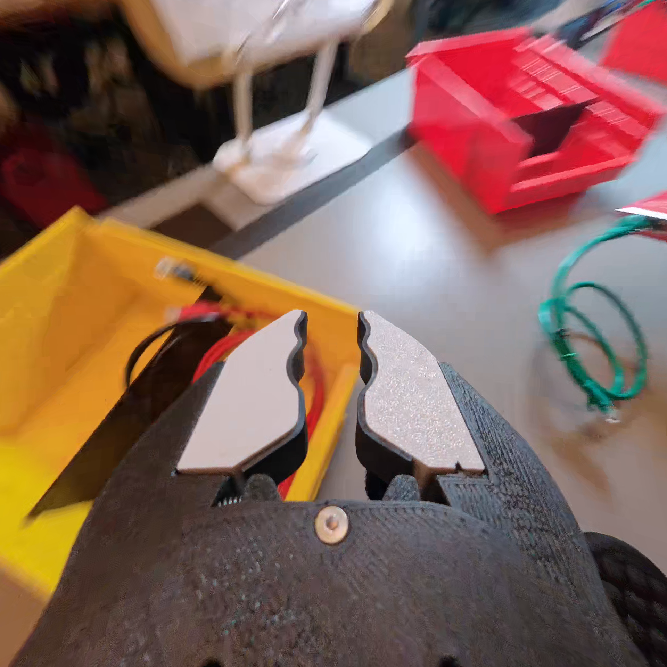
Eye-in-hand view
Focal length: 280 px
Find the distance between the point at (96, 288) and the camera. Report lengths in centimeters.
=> 29.1 cm
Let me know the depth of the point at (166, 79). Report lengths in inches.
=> 59.6 in
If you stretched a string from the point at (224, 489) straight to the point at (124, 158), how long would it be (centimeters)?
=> 220.2 cm
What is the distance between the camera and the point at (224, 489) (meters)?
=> 0.060 m
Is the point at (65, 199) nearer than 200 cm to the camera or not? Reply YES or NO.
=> YES
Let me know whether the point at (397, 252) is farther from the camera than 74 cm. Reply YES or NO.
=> NO
